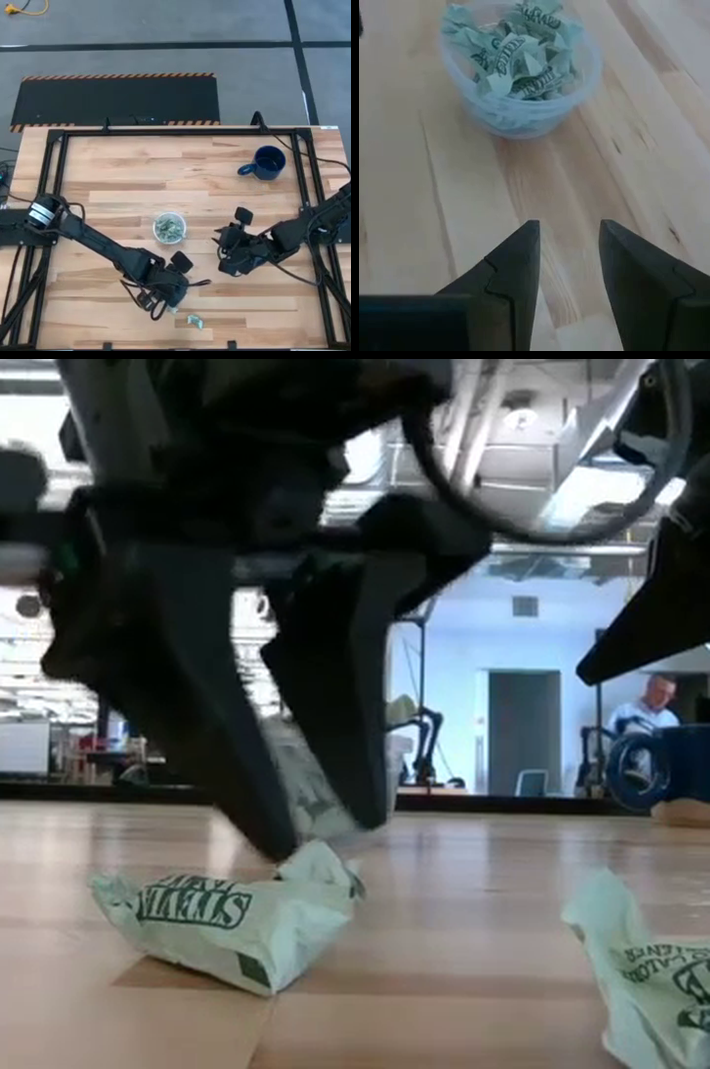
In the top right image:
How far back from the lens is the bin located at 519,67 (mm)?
About 188mm from the camera.

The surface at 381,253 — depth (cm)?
It's 17.8cm away.

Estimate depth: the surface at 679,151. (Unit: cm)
Close to 25.9cm.

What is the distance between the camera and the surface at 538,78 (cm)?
The camera is 19.9cm from the surface at 538,78.

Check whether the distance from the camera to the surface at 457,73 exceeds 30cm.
No.

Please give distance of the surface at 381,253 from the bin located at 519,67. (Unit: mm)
I'd say 133mm.

